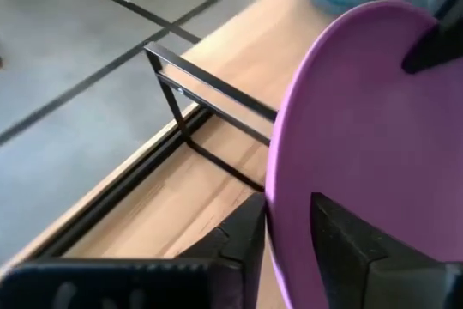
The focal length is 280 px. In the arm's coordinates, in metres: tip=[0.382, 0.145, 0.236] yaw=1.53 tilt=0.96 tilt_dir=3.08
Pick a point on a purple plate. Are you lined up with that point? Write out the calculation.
Purple plate: pixel (387, 142)
Where the gripper would land if lowered vertically: (289, 216)
Error right in the image ≈ 0.065 m
Error up in the image ≈ 0.057 m
Image right, in the arm's axes = (cos(yaw), sin(yaw)) = (cos(1.53), sin(1.53)) = (0.041, 0.999)
Image up, in the arm's axes = (-sin(yaw), cos(yaw)) = (-0.999, 0.041)
Move = error right × image right + error up × image up = 0.065 × (0.041, 0.999) + 0.057 × (-0.999, 0.041) = (-0.054, 0.067) m
Target = tip + move = (0.382, 0.145) + (-0.054, 0.067) = (0.328, 0.212) m
Distance to move = √((-0.054)² + 0.067²) = 0.086 m
Lined up (within 0.02 m)? 0.086 ≥ 0.02, so no
